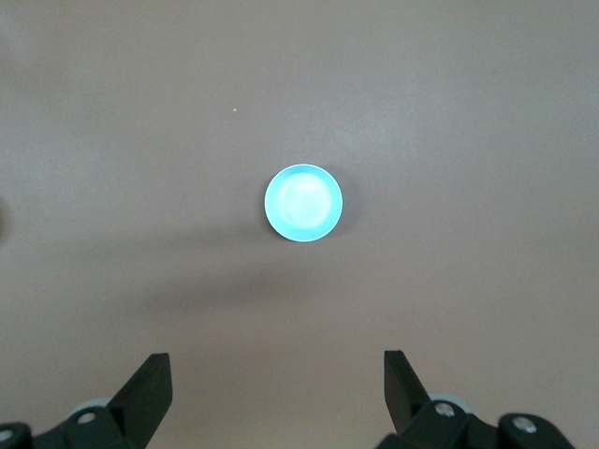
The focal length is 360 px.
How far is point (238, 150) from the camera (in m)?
0.589
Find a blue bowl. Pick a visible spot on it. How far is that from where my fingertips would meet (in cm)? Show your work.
Where the fingertips would meet: pixel (278, 357), depth ≈ 16.4 cm
Blue bowl: pixel (302, 198), depth ≈ 59.8 cm
Ahead = object depth - fingertip depth = 59.8 - 16.4 = 43.4 cm
Right of the fingertips ≈ 1.2 cm
Down from the fingertips ≈ -10.5 cm
Straight-line distance = sqrt(ahead^2 + right^2 + down^2) = sqrt(43.4^2 + 1.2^2 + (-10.5)^2) = 44.7 cm
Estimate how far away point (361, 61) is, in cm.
56.5
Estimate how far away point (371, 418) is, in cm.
65.4
